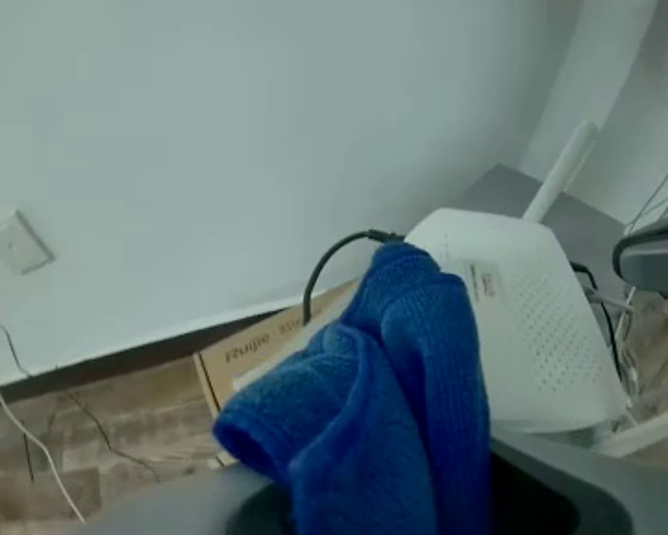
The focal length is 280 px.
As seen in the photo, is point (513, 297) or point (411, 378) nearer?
point (411, 378)

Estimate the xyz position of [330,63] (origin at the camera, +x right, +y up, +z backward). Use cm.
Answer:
(-1.7, 23.4, -29.5)

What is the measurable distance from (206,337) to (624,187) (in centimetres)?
91.5

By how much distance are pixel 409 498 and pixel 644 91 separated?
571 mm

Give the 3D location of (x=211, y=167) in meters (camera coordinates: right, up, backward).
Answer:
(-0.158, 0.125, -0.355)

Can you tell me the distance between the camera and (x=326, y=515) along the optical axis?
0.061 meters

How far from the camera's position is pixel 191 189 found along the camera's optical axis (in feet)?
1.202

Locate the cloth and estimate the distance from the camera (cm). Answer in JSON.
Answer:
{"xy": [383, 428], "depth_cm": 7.2}

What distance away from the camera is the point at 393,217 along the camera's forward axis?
0.480 metres

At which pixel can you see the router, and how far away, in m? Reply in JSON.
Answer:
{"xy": [530, 317], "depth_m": 0.140}

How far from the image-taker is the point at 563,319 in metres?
0.136

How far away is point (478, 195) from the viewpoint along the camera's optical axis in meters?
0.307

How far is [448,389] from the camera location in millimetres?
75

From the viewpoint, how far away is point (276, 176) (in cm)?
38.5

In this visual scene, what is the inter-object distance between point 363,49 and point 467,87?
0.158 meters

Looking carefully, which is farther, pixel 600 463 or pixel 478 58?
pixel 478 58

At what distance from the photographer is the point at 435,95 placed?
33.5cm

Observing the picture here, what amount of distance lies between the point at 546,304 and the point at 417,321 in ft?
0.400

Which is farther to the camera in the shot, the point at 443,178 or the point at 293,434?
the point at 443,178
